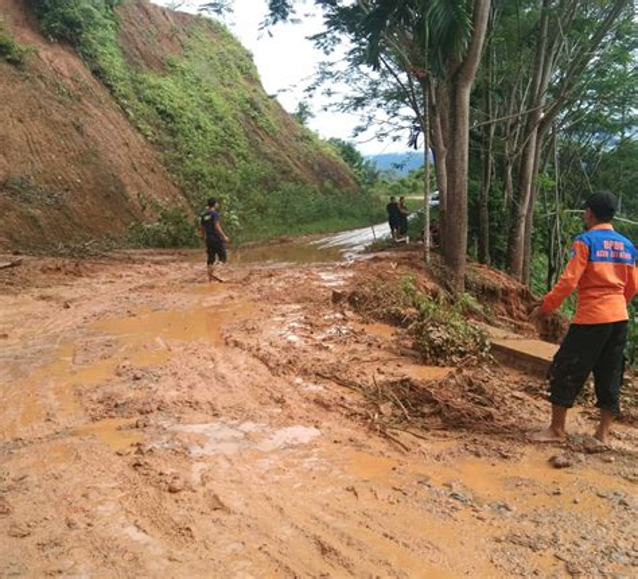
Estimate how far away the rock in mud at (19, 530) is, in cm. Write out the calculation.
Edges: (7, 529), (31, 531)
True size ≈ 12.3 cm
Apparent size = √((31 − 7)² + (531 − 529)²) = 24 px
Focal length ≈ 610 px
Depth = focal length × true size / apparent size = 610 × 12.3 / 24 = 312.6 cm
